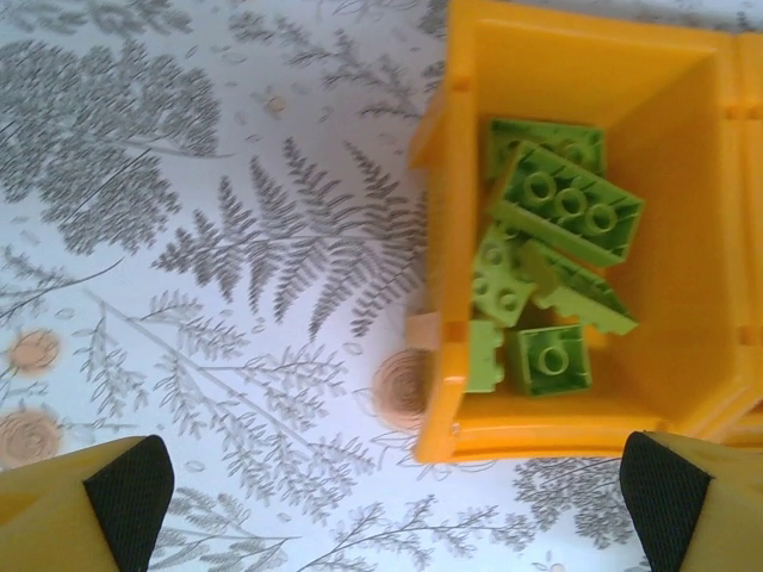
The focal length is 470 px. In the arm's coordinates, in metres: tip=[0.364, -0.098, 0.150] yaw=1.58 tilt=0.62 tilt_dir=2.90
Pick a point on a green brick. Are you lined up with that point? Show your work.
Green brick: pixel (546, 356)
Spot straight below the gripper: (345, 398)
Error right in the image: about 0.094 m
Error up in the image: about 0.019 m
Image right, in the arm's axes = (cos(yaw), sin(yaw)) = (cos(1.58), sin(1.58)) = (-0.009, 1.000)
Image up, in the arm's axes = (-sin(yaw), cos(yaw)) = (-1.000, -0.009)
Move = error right * image right + error up * image up = 0.094 * (-0.009, 1.000) + 0.019 * (-1.000, -0.009) = (-0.020, 0.094) m
Target = tip + move = (0.364, -0.098) + (-0.020, 0.094) = (0.344, -0.004) m
Distance to move = sqrt((-0.020)^2 + 0.094^2) = 0.096 m
Lined up (within 0.02 m)? 0.096 >= 0.02, so no
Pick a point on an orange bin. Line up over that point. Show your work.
Orange bin: pixel (669, 95)
Spot straight below the gripper: (345, 398)
Error right in the image: about 0.140 m
Error up in the image: about 0.134 m
Image right, in the arm's axes = (cos(yaw), sin(yaw)) = (cos(1.58), sin(1.58)) = (-0.009, 1.000)
Image up, in the arm's axes = (-sin(yaw), cos(yaw)) = (-1.000, -0.009)
Move = error right * image right + error up * image up = 0.140 * (-0.009, 1.000) + 0.134 * (-1.000, -0.009) = (-0.135, 0.139) m
Target = tip + move = (0.364, -0.098) + (-0.135, 0.139) = (0.229, 0.041) m
Distance to move = sqrt((-0.135)^2 + 0.139^2) = 0.194 m
Lined up already (within 0.02 m)? 0.194 >= 0.02, so no
